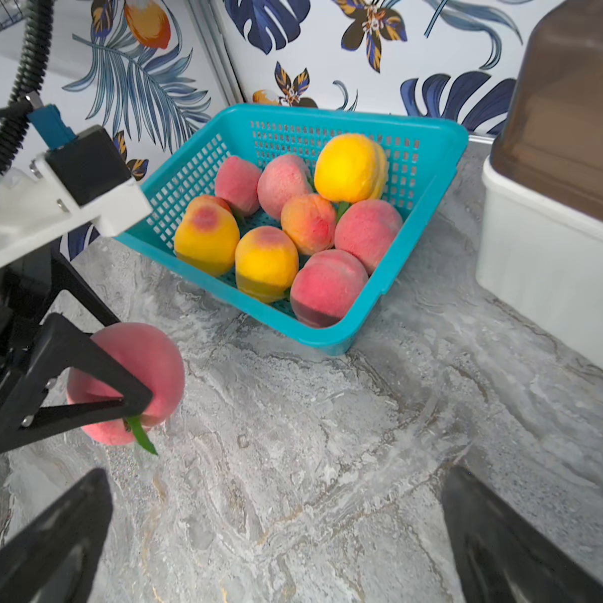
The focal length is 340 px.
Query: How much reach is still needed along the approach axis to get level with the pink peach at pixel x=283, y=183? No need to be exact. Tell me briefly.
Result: Still 38 cm.
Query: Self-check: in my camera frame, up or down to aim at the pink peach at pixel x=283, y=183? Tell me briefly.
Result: Camera frame says up.
